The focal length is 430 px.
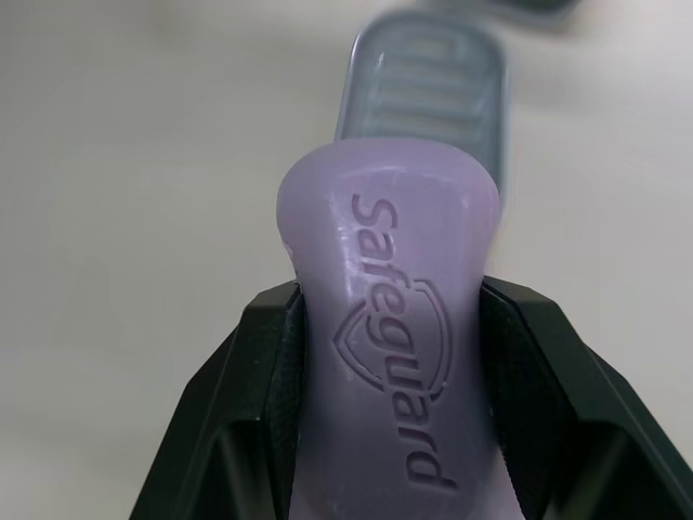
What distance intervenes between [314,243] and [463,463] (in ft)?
0.159

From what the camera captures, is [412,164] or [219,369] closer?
[219,369]

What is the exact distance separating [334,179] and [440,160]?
0.078ft

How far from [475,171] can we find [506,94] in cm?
8.4

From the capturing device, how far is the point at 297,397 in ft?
0.242

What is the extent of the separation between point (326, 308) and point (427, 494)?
0.037m

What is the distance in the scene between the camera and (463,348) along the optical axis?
0.257ft

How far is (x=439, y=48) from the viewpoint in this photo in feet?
0.546

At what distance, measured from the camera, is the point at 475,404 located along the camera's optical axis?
0.076m

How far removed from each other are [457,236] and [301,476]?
5.4 centimetres

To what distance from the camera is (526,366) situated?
2.56 inches

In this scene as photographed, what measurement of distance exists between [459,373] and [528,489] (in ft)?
0.068

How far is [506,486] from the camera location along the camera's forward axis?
0.249 ft

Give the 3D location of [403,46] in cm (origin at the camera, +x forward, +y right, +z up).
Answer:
(16.6, 2.1, 8.4)

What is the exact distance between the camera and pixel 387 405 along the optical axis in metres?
0.074

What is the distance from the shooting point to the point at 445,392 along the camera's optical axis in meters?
0.075

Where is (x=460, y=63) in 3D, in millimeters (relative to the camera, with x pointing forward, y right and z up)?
(165, 43, 77)

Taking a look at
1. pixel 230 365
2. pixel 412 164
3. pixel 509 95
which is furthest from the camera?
pixel 509 95

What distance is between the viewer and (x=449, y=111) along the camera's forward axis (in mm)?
157

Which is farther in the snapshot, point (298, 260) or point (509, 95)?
point (509, 95)

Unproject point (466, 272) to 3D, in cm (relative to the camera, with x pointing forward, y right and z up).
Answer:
(8.3, 2.3, -0.2)

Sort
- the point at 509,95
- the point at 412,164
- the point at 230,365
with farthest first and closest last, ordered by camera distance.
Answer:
the point at 509,95, the point at 412,164, the point at 230,365

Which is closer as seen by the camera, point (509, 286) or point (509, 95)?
point (509, 286)
